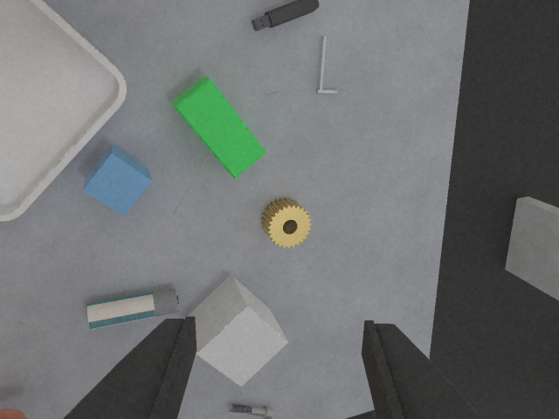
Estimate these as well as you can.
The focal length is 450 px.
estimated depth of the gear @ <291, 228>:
40 cm
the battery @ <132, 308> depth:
37 cm
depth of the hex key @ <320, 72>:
37 cm
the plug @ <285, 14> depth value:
34 cm
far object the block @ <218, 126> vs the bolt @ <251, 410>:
the bolt
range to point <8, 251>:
34 cm
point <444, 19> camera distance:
39 cm
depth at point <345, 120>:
40 cm
